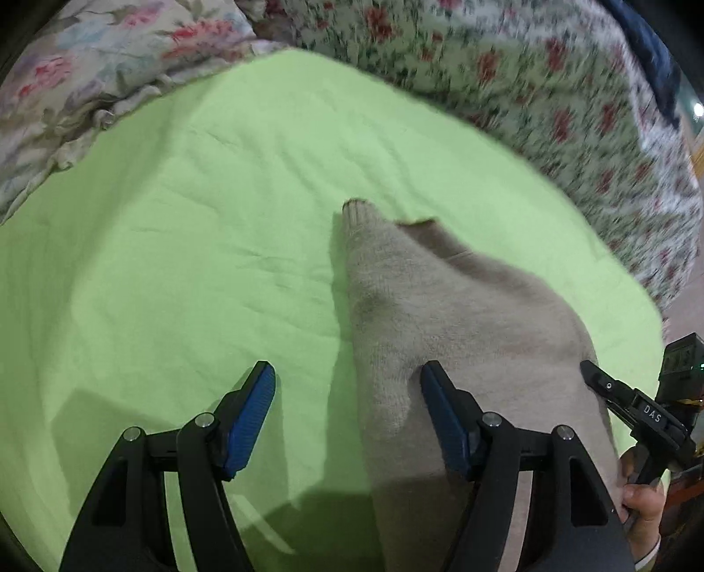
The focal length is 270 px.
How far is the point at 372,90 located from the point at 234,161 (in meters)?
0.187

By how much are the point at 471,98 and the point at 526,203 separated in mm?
157

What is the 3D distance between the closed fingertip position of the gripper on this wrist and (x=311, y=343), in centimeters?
2.0

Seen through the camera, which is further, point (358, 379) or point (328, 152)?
point (328, 152)

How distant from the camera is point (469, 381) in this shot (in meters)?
0.125

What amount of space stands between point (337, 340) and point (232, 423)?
75 millimetres

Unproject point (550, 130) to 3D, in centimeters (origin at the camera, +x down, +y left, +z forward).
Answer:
(-23.3, -29.0, 24.9)

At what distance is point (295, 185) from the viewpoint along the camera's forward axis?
169mm

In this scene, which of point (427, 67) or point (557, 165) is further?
point (557, 165)

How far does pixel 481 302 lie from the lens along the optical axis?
0.145 meters

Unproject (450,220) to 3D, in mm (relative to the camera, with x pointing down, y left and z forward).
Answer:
(-59, -84, 201)

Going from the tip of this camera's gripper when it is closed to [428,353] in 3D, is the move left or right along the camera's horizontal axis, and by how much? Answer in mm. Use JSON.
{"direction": "right", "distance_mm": 40}

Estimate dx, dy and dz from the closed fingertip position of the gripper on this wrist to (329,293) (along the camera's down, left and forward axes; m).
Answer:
(-0.035, 0.009, 0.017)

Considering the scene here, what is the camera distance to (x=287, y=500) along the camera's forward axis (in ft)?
0.315

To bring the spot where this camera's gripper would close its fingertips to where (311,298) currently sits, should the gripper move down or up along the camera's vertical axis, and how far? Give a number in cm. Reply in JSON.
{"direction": "up", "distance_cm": 3.3}

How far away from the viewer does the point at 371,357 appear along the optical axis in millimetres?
120

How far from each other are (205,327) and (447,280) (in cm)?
13.1

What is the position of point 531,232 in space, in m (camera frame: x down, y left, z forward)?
(-0.068, -0.203, 0.242)

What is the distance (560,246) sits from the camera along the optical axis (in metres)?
0.264

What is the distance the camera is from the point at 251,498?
0.091 metres

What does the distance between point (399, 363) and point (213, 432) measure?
82 millimetres

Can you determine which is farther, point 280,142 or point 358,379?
point 280,142

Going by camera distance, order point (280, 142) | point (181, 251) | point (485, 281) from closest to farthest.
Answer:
1. point (181, 251)
2. point (485, 281)
3. point (280, 142)

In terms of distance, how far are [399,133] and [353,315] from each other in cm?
19.1

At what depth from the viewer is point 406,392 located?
111 mm

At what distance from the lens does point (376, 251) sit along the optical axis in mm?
147

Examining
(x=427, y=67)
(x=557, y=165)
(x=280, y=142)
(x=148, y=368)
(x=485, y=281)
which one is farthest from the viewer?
(x=557, y=165)
